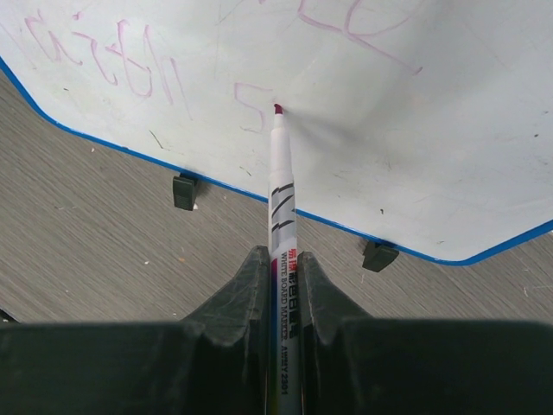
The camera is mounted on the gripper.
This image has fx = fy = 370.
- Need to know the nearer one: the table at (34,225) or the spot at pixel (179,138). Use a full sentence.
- Of the two, the table at (34,225) and the spot at pixel (179,138), the one nearest the camera is the spot at pixel (179,138).
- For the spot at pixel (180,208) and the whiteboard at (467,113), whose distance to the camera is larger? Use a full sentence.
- Seen from the camera, of the spot at pixel (180,208) and the whiteboard at (467,113) the further one is the spot at pixel (180,208).
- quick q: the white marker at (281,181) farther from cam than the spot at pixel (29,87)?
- no
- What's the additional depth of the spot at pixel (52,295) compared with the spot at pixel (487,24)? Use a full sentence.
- The offset in depth of the spot at pixel (52,295) relative to the spot at pixel (487,24) is 22.2 centimetres.
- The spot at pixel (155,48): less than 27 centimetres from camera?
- yes
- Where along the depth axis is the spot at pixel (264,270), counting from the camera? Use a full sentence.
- The photo places the spot at pixel (264,270) at a depth of 11.9 centimetres.
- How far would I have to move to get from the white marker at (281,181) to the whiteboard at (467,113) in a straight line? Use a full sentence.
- The actual distance between the white marker at (281,181) and the whiteboard at (467,113) is close to 7.1 centimetres.
